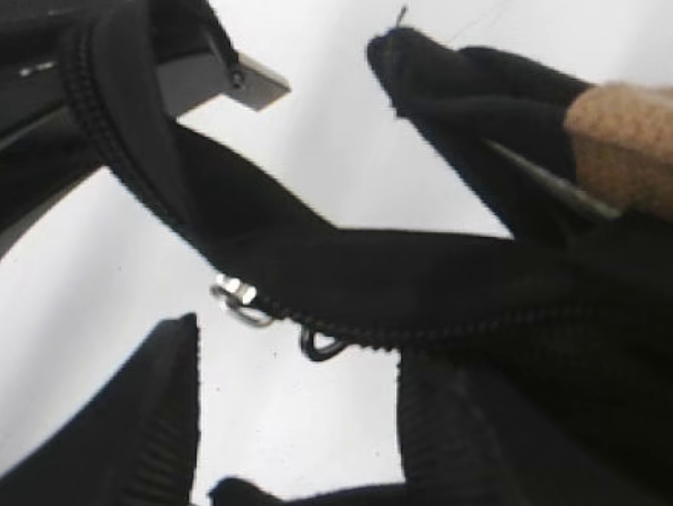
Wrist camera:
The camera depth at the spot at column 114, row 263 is 395 mm.
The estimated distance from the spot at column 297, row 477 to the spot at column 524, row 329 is 247 mm.
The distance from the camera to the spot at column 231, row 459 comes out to 341 mm.
